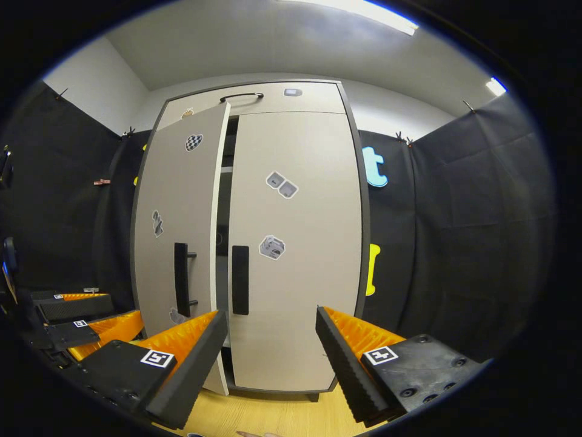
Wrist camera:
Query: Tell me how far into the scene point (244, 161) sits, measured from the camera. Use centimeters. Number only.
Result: 36.2
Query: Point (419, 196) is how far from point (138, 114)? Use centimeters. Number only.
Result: 193.9
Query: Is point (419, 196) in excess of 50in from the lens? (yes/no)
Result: no
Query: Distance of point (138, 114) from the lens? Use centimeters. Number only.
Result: 88.0
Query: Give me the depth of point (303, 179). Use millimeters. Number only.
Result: 358
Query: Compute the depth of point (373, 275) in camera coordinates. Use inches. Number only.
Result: 33.0
